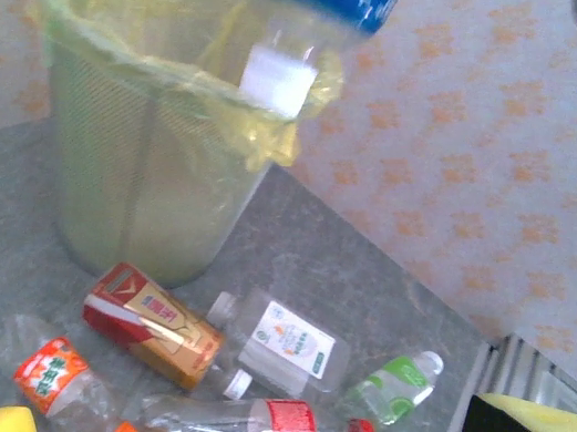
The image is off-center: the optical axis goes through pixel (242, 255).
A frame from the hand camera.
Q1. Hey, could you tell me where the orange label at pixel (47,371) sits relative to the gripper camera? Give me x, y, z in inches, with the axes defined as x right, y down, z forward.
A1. (-6.5, 3.8, 14.4)

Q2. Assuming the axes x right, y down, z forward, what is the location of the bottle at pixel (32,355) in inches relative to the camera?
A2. (-7.1, 3.3, 14.6)

